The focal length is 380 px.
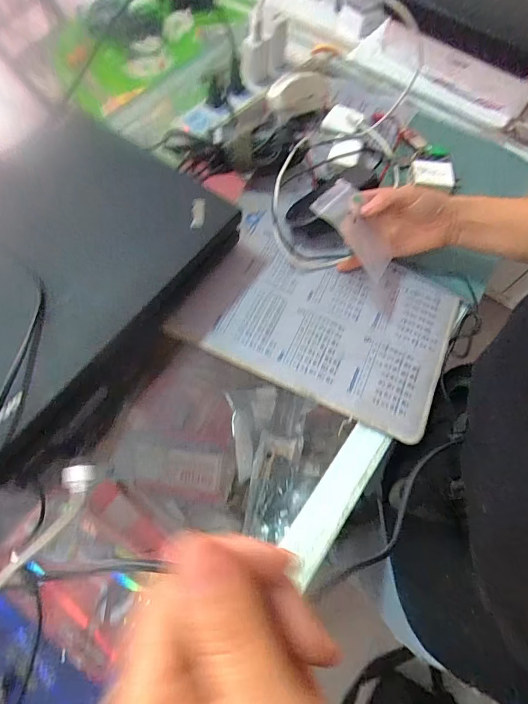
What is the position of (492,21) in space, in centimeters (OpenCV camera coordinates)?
(51.8, -75.0, 86.0)

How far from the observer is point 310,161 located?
1.596 feet

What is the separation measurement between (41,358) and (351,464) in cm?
29.3

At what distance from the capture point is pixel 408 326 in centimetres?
41.7

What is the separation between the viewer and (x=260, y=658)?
9.8 cm

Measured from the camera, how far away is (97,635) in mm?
350

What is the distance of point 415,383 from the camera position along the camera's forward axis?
39.1cm

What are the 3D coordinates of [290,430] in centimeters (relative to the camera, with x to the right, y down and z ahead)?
(4.1, 12.3, 59.3)

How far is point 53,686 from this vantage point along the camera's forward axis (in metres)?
0.389

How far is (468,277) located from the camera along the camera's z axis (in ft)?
1.453

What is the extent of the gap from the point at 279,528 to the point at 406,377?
320 millimetres

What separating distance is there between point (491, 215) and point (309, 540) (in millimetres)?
363

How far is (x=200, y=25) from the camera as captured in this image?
0.991m

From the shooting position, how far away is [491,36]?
880 mm

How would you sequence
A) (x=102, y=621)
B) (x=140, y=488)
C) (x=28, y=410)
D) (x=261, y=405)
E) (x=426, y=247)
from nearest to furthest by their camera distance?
(x=28, y=410)
(x=102, y=621)
(x=426, y=247)
(x=140, y=488)
(x=261, y=405)

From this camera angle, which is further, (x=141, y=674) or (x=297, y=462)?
(x=297, y=462)

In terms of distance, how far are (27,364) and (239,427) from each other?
0.325 m

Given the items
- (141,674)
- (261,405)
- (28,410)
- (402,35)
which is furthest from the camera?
(402,35)

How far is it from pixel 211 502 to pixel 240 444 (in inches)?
3.56

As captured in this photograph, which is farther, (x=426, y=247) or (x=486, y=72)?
(x=486, y=72)

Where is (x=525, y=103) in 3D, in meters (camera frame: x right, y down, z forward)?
(0.412, -0.392, 0.599)

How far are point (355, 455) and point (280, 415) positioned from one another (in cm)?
22.9
